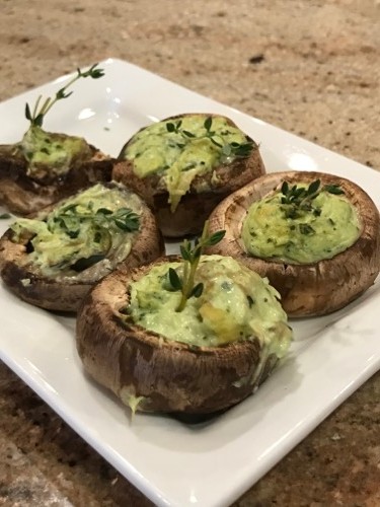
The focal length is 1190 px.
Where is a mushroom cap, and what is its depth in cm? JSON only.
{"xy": [161, 357], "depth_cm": 28.6}
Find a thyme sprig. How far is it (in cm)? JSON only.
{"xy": [192, 266], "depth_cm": 29.2}
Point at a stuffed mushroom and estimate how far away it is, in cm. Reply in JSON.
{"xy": [181, 337], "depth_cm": 29.0}
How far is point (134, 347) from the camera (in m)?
0.289
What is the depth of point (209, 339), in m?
0.291
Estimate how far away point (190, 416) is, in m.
0.294
